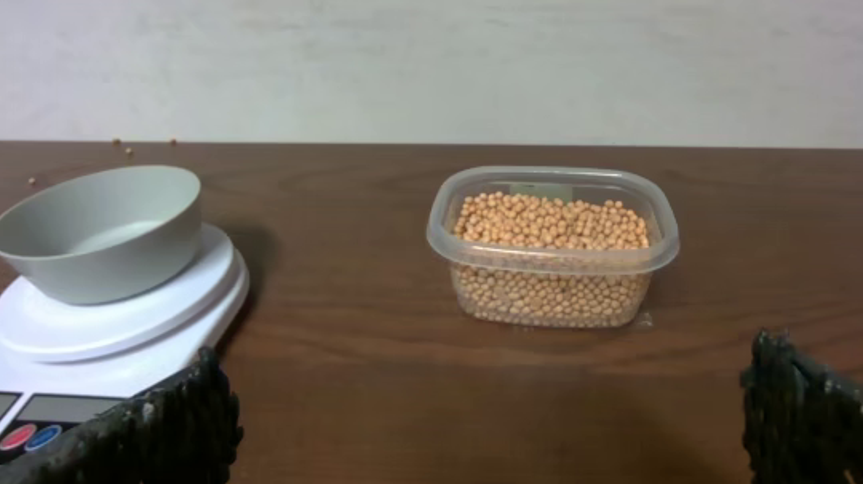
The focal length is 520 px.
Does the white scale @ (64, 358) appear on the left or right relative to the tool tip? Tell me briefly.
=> Hmm, left.
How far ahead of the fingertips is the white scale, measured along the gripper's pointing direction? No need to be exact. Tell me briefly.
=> Around 6 inches forward.
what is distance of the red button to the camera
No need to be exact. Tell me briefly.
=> The camera is 11 inches from the red button.
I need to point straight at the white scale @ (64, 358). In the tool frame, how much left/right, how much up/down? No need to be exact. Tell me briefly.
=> Shift 9 inches left and 5 inches down.
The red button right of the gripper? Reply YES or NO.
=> NO
